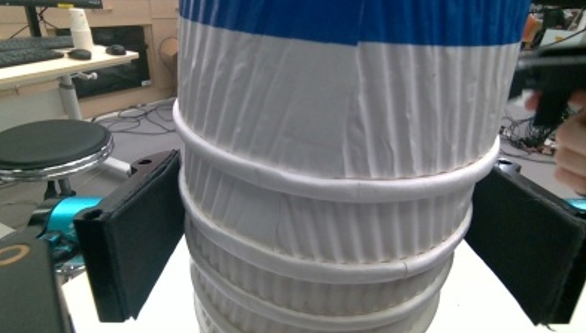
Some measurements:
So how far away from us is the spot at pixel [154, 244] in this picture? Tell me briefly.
78 millimeters, roughly.
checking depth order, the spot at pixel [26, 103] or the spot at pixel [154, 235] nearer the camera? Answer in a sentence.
That's the spot at pixel [154, 235].
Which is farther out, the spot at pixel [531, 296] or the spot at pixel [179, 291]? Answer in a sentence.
The spot at pixel [179, 291] is farther.
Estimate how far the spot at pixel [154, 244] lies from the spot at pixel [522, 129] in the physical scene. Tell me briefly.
Approximately 3113 millimeters.
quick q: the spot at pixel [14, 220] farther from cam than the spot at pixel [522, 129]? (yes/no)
No.
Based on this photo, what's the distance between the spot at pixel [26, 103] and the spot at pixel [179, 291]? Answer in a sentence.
My estimate is 1627 millimeters.
